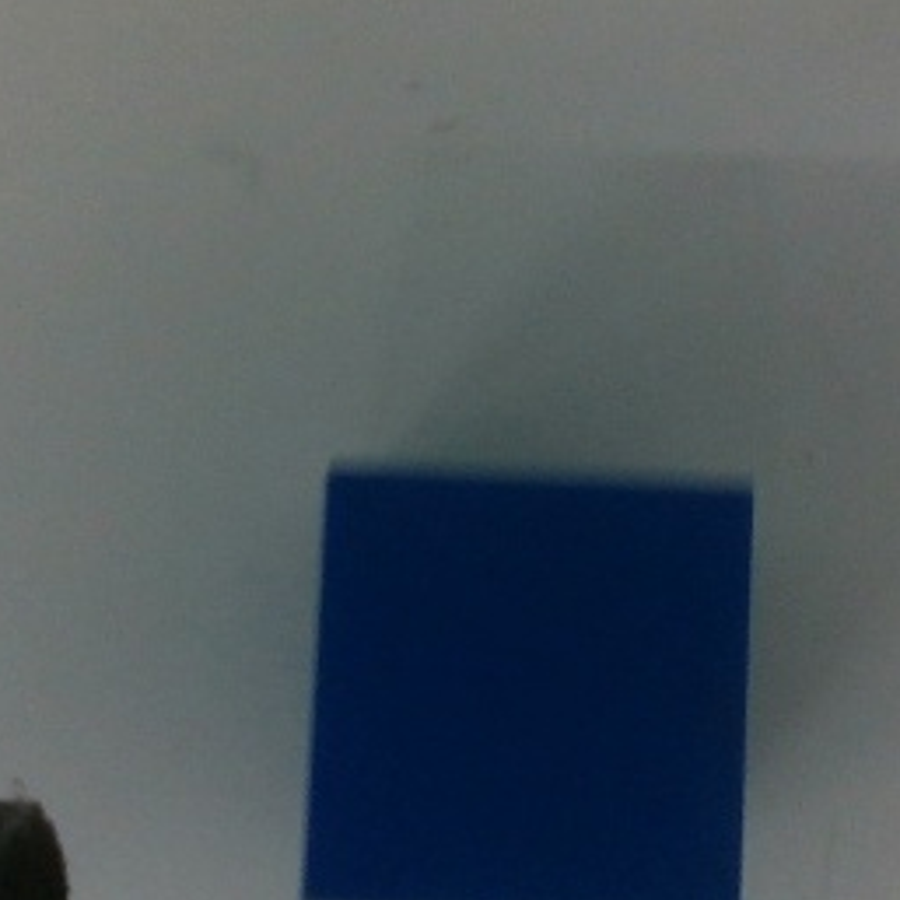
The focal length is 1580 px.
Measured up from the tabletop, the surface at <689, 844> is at 2.1 inches.
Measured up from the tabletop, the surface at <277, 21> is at 0.0 inches.
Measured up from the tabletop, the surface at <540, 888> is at 2.1 inches.
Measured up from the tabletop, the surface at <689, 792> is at 2.1 inches.
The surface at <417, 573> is 2.0 inches above the tabletop.
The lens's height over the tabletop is 9.0 inches.
